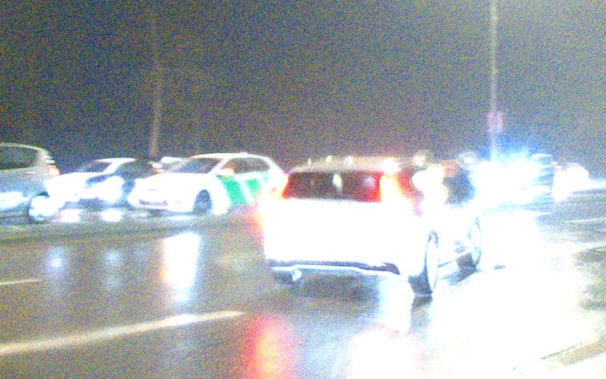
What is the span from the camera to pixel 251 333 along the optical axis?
8334mm

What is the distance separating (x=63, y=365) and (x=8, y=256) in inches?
278

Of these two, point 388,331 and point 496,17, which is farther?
point 496,17

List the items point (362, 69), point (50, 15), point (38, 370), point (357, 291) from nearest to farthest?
point (38, 370)
point (357, 291)
point (50, 15)
point (362, 69)

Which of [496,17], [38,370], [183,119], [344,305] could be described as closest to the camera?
[38,370]

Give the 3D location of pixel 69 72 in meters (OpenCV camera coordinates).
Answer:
(-11.65, -5.57, 48.40)

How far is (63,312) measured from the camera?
9157mm

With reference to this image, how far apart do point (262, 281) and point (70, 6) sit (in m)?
41.0

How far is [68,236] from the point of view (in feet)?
53.0

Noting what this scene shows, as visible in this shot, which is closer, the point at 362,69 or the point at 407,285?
the point at 407,285

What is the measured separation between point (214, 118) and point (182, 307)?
145 ft

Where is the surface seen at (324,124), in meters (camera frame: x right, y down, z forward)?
(1.35, -3.84, 60.02)

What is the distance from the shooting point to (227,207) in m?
23.1

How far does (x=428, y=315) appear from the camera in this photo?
9.51 meters

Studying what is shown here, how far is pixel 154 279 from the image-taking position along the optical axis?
11.5 m

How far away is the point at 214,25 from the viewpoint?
5228cm

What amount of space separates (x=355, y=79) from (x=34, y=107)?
20132 mm

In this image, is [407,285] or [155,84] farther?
[155,84]

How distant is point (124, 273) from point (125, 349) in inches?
178

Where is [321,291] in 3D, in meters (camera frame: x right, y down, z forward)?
(0.21, 1.07, 10.85)

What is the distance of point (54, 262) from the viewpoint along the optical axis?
12754mm

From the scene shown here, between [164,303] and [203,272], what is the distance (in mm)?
2543

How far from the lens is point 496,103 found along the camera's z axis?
29469 millimetres
